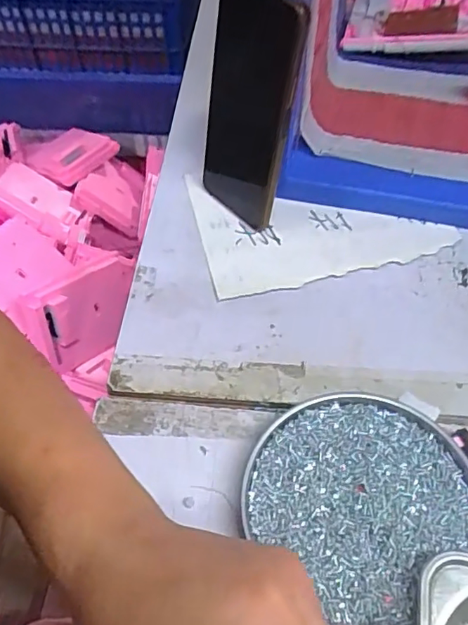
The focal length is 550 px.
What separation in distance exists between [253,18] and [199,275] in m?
0.179

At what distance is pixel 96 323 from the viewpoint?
2.531 feet

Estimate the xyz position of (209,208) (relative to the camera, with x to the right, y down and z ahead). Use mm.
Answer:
(-21, -88, 474)

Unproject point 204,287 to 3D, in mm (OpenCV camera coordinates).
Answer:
(-22, -18, 416)

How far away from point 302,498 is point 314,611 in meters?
0.128

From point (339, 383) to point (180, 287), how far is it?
13.9 centimetres

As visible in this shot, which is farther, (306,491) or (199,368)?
(199,368)

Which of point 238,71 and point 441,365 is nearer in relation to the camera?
point 441,365

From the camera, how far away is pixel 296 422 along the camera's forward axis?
33.6 centimetres

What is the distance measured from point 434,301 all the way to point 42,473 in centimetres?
30.3

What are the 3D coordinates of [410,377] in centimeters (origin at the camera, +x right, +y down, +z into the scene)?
(12.0, 4.5, 36.7)

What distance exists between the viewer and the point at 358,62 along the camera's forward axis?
567 millimetres

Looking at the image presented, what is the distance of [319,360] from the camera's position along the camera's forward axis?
1.231 ft

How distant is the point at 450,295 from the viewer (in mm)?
413

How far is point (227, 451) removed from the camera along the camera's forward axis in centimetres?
34.8

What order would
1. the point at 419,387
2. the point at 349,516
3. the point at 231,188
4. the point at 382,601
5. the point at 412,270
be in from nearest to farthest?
the point at 382,601 → the point at 349,516 → the point at 419,387 → the point at 412,270 → the point at 231,188

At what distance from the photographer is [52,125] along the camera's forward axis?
3.864ft

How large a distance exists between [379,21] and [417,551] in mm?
515

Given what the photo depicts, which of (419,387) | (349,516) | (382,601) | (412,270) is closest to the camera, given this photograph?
(382,601)

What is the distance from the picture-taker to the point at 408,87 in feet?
1.798

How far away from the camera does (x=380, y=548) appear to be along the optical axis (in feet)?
0.984

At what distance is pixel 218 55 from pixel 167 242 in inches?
5.93

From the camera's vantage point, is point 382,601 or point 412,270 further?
point 412,270
